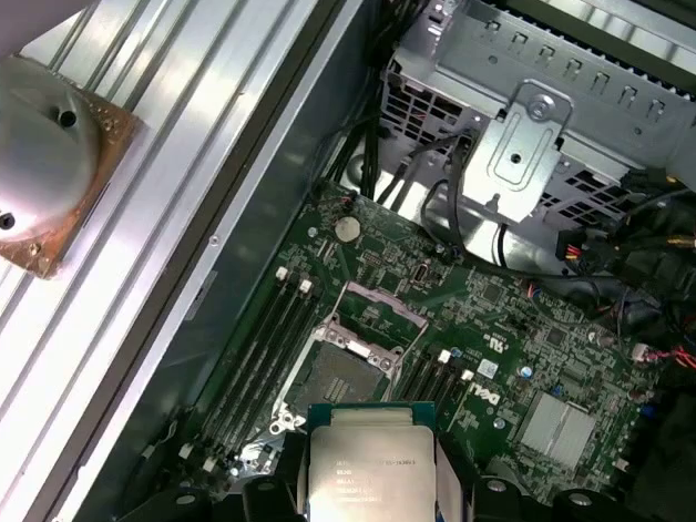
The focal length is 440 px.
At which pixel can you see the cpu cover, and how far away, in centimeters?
(405, 310), 33.9 centimeters

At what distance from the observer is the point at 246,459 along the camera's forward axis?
327mm

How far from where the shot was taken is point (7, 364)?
356 millimetres

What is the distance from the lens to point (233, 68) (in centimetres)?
38.6

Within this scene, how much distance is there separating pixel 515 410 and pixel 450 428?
0.170 ft

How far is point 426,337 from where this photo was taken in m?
0.34

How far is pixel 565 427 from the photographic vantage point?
0.32 metres

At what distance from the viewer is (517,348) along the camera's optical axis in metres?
0.34

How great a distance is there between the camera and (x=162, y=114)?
0.38m

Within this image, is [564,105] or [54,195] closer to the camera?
[564,105]

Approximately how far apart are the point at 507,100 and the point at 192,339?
24.1cm

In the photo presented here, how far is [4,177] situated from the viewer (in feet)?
0.99

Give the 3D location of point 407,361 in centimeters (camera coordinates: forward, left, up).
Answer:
(33.5, -4.5, -7.7)

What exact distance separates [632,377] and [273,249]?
0.29 m

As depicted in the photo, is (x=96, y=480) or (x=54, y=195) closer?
(x=96, y=480)

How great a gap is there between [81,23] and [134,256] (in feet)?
0.72

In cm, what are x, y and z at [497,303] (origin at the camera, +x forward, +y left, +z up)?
(34.0, -11.6, -3.3)

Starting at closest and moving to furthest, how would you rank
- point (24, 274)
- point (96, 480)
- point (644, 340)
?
point (96, 480), point (644, 340), point (24, 274)
